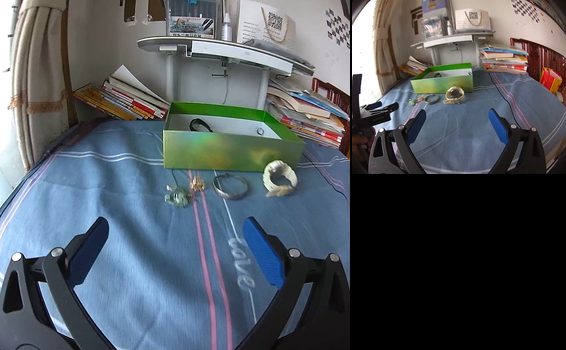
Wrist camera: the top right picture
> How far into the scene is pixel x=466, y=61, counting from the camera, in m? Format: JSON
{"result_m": 0.671}
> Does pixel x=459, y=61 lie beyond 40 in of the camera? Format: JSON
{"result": false}
